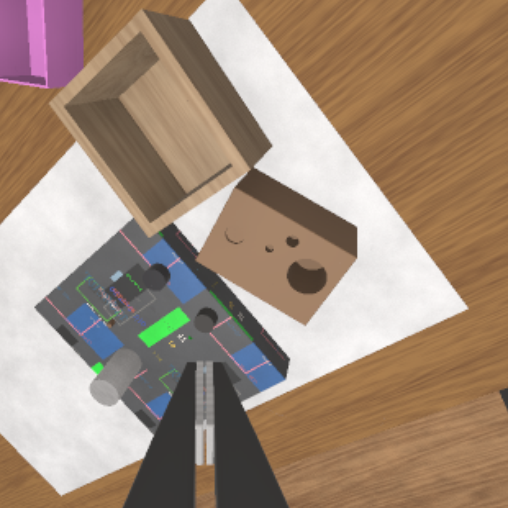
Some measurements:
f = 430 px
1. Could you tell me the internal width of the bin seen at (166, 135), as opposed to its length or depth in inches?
3
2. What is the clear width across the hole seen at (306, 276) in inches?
1
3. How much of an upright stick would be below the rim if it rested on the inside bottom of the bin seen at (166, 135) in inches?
3
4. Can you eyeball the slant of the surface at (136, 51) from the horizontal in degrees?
90
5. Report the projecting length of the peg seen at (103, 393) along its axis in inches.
2
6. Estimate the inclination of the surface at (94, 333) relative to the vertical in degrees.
90
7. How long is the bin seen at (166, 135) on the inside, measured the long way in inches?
4
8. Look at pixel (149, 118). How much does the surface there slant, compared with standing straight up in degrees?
90
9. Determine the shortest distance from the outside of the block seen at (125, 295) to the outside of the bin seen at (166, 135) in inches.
1
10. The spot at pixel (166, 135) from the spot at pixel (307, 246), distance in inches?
6
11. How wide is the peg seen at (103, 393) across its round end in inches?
1
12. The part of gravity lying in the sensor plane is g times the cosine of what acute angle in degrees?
64
